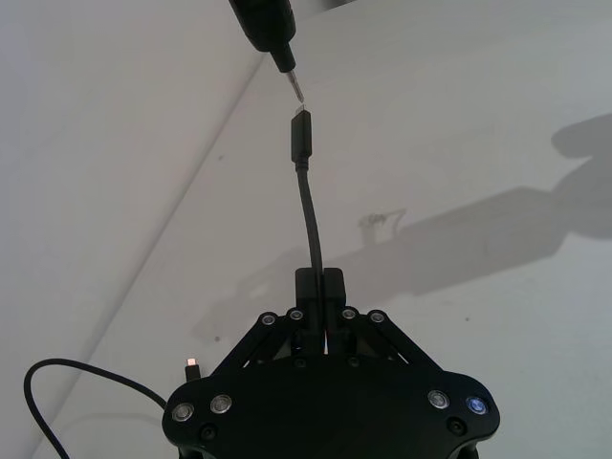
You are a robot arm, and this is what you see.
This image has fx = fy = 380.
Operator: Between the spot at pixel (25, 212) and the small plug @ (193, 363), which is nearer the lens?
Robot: Depth-wise, of the small plug @ (193, 363) and the spot at pixel (25, 212), the nearer is the small plug @ (193, 363).
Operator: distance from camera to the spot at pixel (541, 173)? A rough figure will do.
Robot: Relative to the camera, the spot at pixel (541, 173) sits at a depth of 32 cm.
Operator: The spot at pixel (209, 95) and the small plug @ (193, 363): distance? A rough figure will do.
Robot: The real-world distance between the spot at pixel (209, 95) and the small plug @ (193, 363) is approximately 43 cm.
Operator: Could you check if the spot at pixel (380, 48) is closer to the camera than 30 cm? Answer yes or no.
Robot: No.
